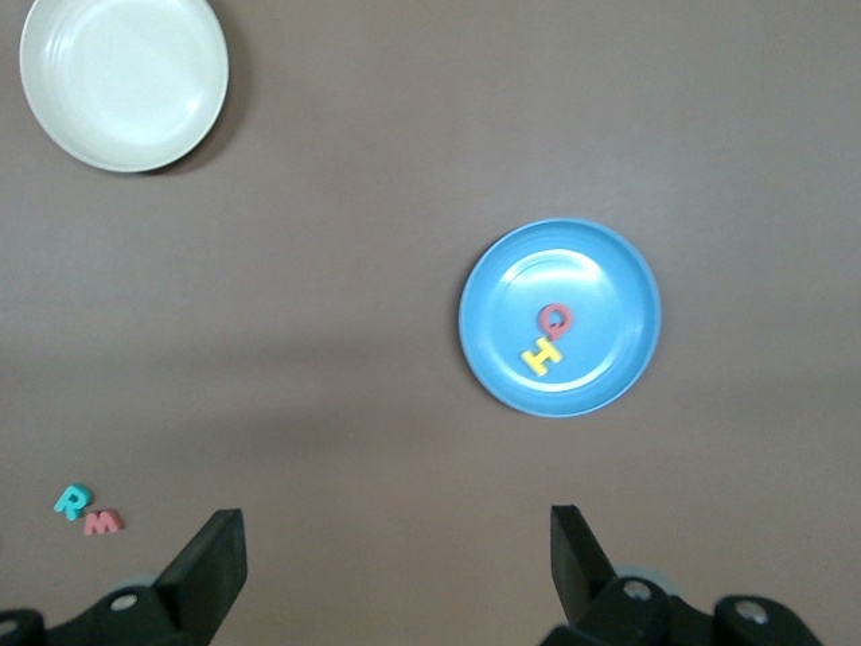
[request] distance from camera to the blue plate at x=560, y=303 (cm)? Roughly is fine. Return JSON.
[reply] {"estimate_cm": 53}
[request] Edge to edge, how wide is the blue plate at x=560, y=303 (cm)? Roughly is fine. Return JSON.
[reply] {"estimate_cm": 20}
